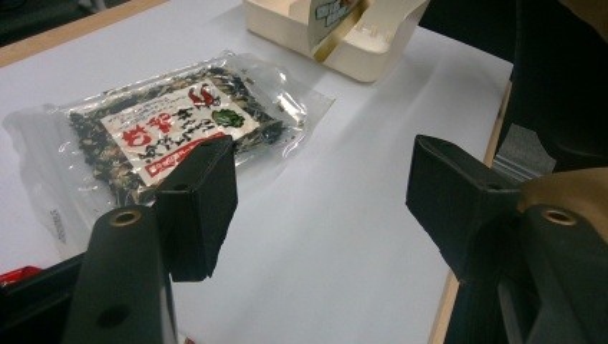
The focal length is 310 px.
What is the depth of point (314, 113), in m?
0.328
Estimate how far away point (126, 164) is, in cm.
27.0
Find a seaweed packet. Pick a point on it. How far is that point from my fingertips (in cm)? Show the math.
Where the fingertips would meet: pixel (317, 158), depth: about 10.8 cm
Seaweed packet: pixel (102, 145), depth: about 27.8 cm
Ahead = object depth - fingertip depth = 27.8 - 10.8 = 17.0 cm
Right of the fingertips: about -18.6 cm
Down from the fingertips: about -1.9 cm
Straight-line distance = sqrt(ahead^2 + right^2 + down^2) = sqrt(17.0^2 + (-18.6)^2 + (-1.9)^2) = 25.3 cm
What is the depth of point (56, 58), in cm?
36.6
